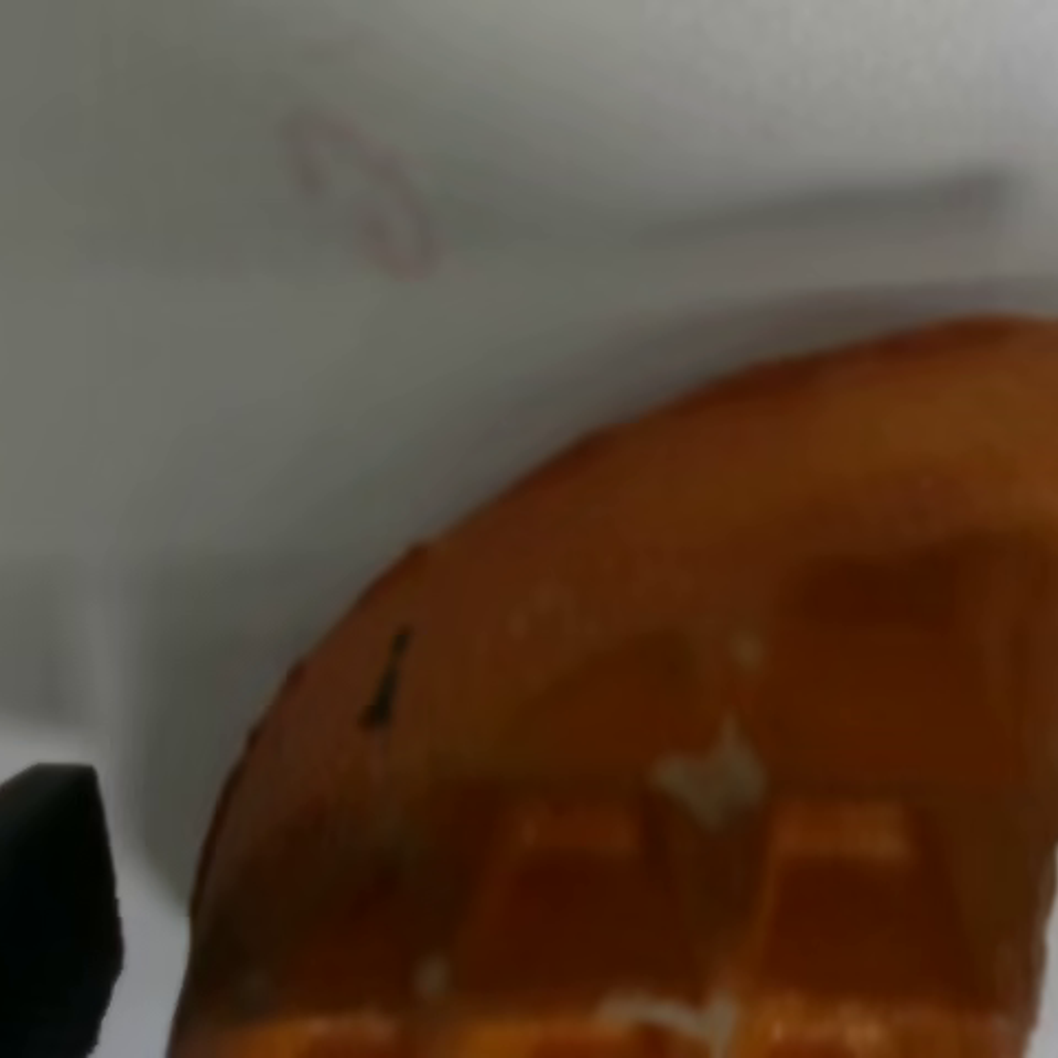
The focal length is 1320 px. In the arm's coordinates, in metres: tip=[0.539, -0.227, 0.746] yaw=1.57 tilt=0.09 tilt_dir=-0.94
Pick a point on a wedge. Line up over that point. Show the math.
Wedge: at (728, 730)
Where the gripper would land: (685, 877)
Gap right in the picture ≈ 0.004 m
Gap up in the picture ≈ 0.023 m
Picture right, in the arm's axes = (cos(yaw), sin(yaw)) = (cos(1.57), sin(1.57)) = (0.001, 1.000)
Picture up, in the arm's axes = (-sin(yaw), cos(yaw)) = (-1.000, 0.001)
Move = gap right × picture right + gap up × picture up = 0.004 × (0.001, 1.000) + 0.023 × (-1.000, 0.001) = (-0.023, 0.004) m
New position = tip + move = (0.539, -0.227) + (-0.023, 0.004) = (0.516, -0.223) m
Length of the move = √((-0.023)² + 0.004²) = 0.023 m
Lined up already (within 0.02 m)? 0.023 ≥ 0.02, so no
